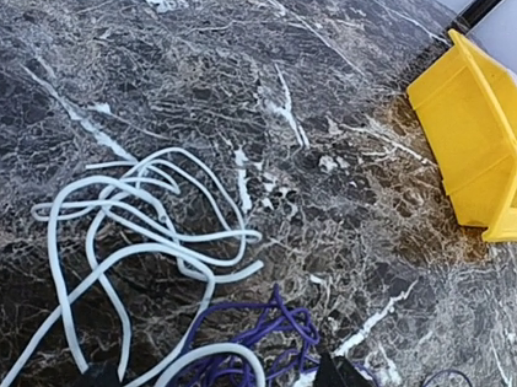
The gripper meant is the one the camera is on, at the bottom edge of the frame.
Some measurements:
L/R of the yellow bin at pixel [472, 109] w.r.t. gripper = Right
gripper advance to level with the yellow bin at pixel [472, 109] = 9 inches
